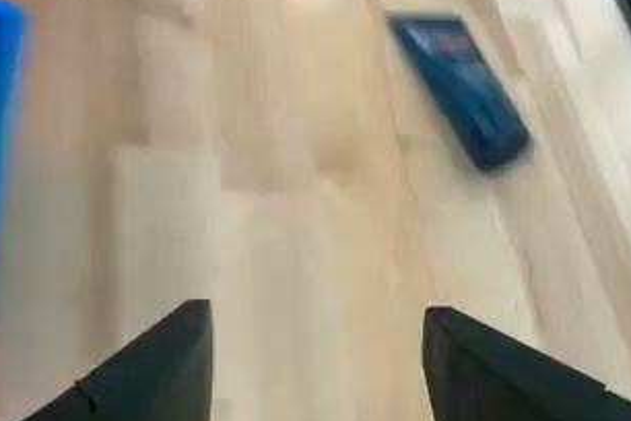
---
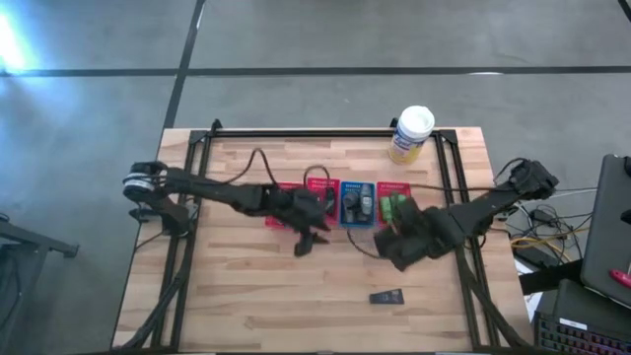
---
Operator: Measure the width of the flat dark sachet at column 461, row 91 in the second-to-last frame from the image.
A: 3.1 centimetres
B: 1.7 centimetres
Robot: A
